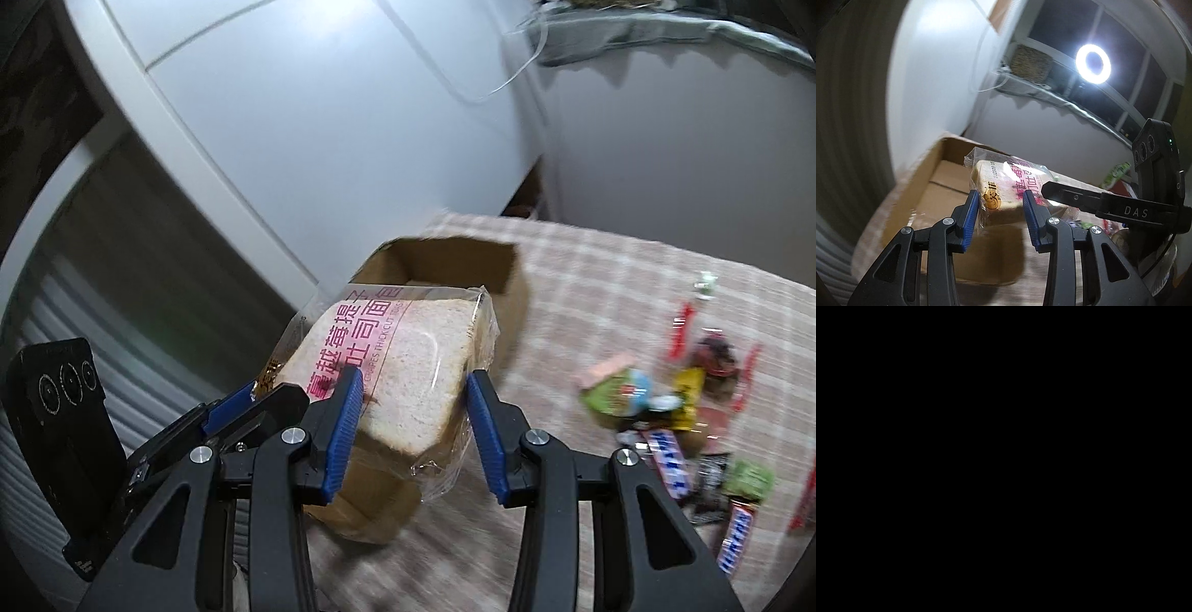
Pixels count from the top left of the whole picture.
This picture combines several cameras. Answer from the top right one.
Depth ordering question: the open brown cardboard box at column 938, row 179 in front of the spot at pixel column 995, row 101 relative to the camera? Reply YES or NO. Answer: YES
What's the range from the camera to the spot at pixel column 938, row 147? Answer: 27.4 cm
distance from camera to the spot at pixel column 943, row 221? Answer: 7.7 cm
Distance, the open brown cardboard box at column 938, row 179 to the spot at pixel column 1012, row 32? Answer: 108.0 cm
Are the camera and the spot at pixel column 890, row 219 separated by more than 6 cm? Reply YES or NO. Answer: YES
